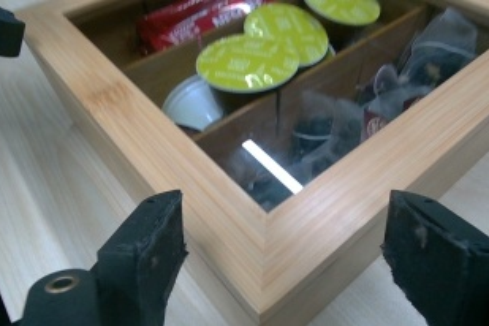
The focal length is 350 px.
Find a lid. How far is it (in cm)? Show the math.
Position in the image: (246, 64)
Edges: (197, 64), (298, 64)
Apparent size = 298 - 197 = 101 px
Real size ~ 5.2 cm
Depth = focal length * real size / apparent size = 350 * 5.2 / 101 = 18.0 cm
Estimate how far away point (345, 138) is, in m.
0.160
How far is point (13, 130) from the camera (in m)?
0.270
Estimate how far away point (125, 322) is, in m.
0.068
